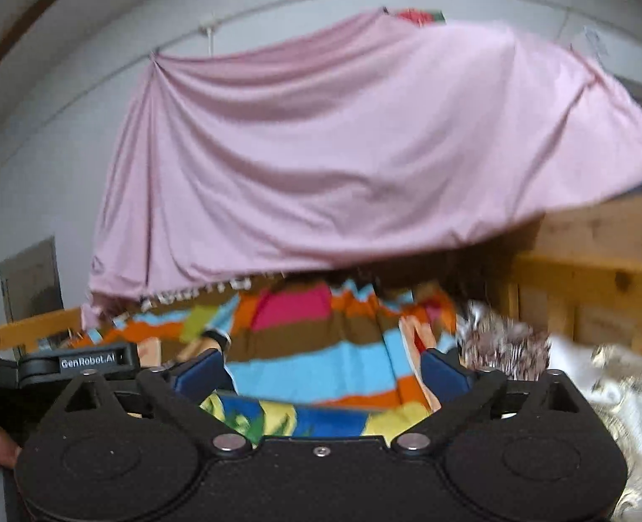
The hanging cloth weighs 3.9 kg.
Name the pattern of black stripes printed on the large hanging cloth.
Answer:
The large hanging cloth has no black stripes; it is plain pink.
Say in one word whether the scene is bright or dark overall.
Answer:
Bright
Tell me if the bed at (304, 371) is nearer to the camera than 30 centimetres.
Answer:
No
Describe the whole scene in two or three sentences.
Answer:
A plain pink cloth hangs across a pale wall above a wooden-framed area that looks like a bed. Below it are brightly coloured, patterned fabrics and some shiny, crinkled material to the right. The black body of a gripper with blue parts fills the bottom of the view.
Work out how far the patterned cloth at (503, 347) is from the camera's viewpoint. (in cm) Answer in a sentence.
Answer:
In camera coordinates, the patterned cloth at (503, 347) has a depth of 35.4 centimetres.
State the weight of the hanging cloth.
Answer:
3.9 kg
